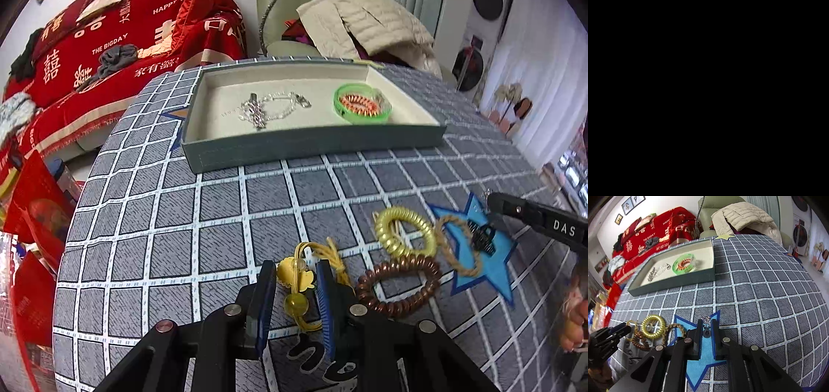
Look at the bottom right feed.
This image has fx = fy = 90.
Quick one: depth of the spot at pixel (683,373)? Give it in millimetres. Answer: About 41 millimetres from the camera.
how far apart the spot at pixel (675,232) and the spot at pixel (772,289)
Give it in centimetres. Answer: Approximately 100.2 centimetres.
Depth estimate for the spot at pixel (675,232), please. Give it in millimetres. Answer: The depth is 744 millimetres.
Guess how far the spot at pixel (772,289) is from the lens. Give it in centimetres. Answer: About 15.4 centimetres from the camera.
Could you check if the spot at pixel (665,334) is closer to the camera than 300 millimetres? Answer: yes
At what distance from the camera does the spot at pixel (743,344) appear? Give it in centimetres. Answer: It's about 11.5 centimetres away.
